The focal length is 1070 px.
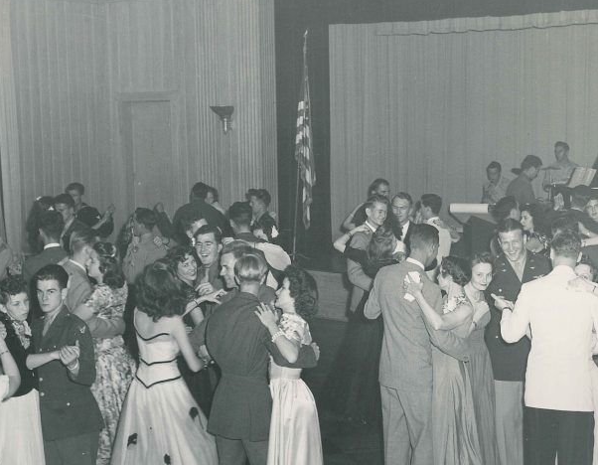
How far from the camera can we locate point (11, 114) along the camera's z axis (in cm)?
1153

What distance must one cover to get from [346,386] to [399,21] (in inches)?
321

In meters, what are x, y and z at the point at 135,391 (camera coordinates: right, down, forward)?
(-0.84, 0.82, 5.47)

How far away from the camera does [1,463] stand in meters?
5.06

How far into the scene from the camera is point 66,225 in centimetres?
977

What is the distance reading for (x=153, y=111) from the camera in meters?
12.6

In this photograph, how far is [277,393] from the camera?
5.15 meters

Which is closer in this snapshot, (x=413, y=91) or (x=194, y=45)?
(x=194, y=45)

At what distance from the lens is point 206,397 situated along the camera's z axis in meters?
7.06

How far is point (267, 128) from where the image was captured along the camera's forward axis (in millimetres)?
12085

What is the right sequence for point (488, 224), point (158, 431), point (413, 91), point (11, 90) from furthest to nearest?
point (413, 91) → point (11, 90) → point (488, 224) → point (158, 431)

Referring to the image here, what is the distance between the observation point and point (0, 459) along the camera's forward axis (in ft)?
16.5

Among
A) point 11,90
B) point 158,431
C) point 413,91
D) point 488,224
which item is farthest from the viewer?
point 413,91

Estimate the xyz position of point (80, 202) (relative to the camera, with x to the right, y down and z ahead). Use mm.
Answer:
(-2365, -330, 11520)

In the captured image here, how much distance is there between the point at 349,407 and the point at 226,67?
556 centimetres

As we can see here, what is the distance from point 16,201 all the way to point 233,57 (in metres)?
2.91

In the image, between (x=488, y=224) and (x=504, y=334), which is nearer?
(x=504, y=334)

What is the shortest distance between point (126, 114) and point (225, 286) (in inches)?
269

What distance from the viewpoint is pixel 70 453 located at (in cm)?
514

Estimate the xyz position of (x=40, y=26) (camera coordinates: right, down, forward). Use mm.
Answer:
(-2895, -2308, 11892)

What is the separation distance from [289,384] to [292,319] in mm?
316

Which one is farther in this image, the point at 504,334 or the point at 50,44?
the point at 50,44

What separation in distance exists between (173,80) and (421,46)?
13.4 ft
